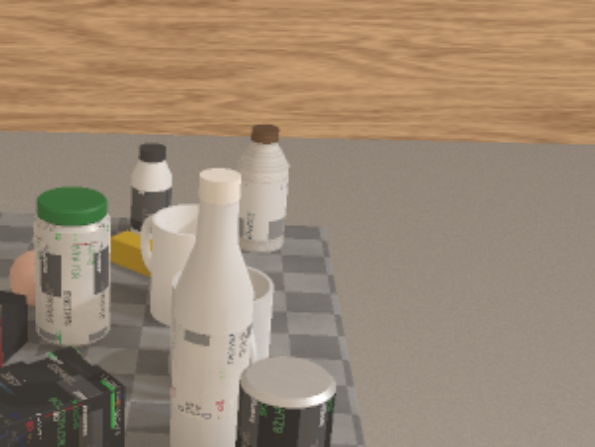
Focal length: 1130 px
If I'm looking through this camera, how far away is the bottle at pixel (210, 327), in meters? 0.843 metres
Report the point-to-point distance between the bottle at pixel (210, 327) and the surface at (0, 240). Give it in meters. 0.501 metres
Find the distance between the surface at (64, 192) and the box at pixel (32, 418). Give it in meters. 0.272 metres
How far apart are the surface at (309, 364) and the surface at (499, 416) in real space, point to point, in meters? 1.497 metres
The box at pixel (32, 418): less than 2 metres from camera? Yes
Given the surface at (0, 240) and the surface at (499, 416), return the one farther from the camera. The surface at (499, 416)
